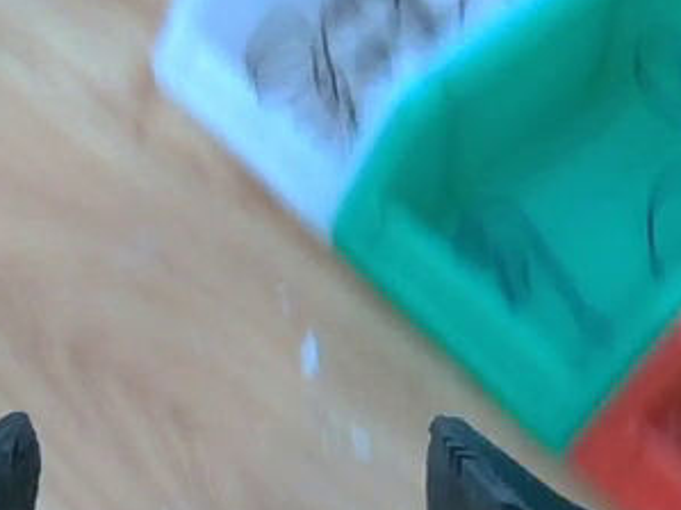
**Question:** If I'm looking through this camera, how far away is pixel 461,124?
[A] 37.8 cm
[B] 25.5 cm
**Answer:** [A]

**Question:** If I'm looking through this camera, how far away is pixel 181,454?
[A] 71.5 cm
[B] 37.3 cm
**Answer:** [B]

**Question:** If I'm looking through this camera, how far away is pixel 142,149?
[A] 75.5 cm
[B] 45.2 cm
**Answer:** [B]

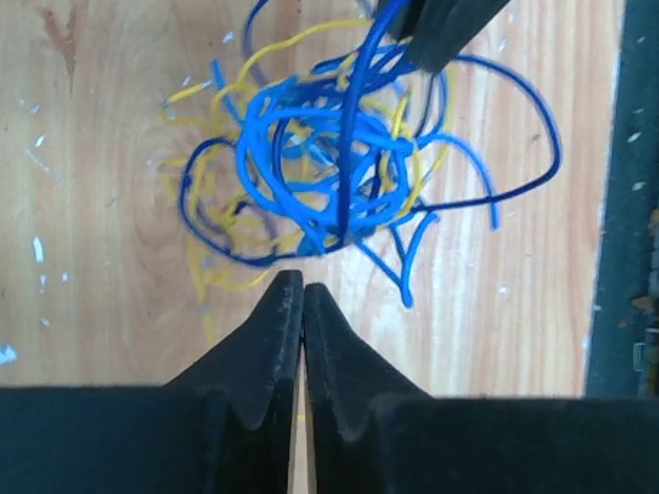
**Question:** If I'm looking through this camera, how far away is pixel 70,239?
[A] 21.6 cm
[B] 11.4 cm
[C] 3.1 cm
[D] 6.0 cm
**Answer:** [A]

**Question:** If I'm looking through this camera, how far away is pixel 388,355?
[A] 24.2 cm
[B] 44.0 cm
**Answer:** [A]

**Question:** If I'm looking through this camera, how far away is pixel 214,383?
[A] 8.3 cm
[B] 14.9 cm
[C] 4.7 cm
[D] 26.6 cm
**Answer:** [A]

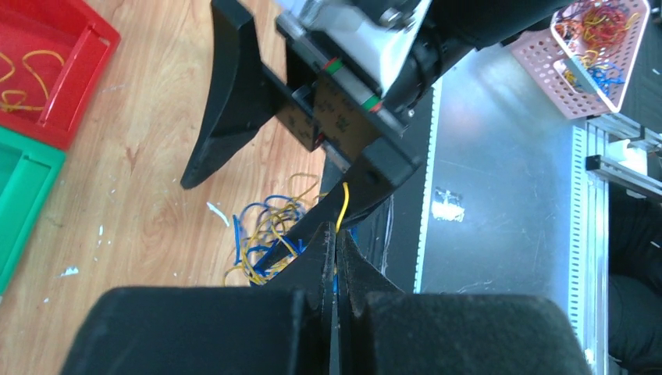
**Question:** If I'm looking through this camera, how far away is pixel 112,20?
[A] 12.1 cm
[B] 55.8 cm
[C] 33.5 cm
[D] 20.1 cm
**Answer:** [C]

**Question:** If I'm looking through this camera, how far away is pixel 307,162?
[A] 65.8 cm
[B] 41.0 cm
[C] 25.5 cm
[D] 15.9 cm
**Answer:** [B]

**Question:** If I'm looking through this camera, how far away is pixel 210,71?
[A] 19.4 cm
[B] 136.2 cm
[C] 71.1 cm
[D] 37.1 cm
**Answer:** [D]

